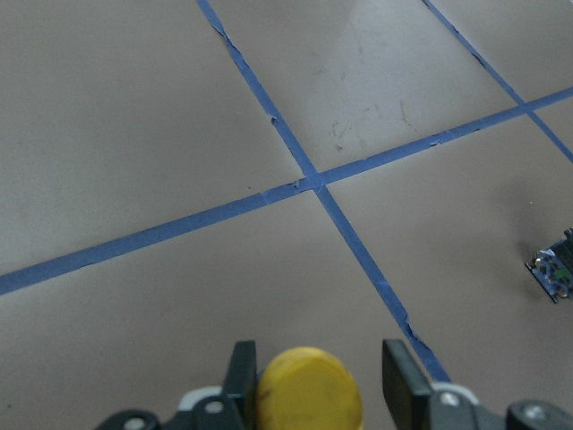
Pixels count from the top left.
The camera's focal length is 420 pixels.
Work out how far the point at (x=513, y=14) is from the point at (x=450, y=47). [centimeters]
About 13.4 cm.
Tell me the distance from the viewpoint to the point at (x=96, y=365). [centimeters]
Around 19.8 cm.
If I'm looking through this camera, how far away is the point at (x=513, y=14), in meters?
Close to 0.472 m.
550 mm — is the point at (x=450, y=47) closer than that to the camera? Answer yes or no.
yes
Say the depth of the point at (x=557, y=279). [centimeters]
27.3 cm.
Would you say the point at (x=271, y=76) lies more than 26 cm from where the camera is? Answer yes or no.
yes
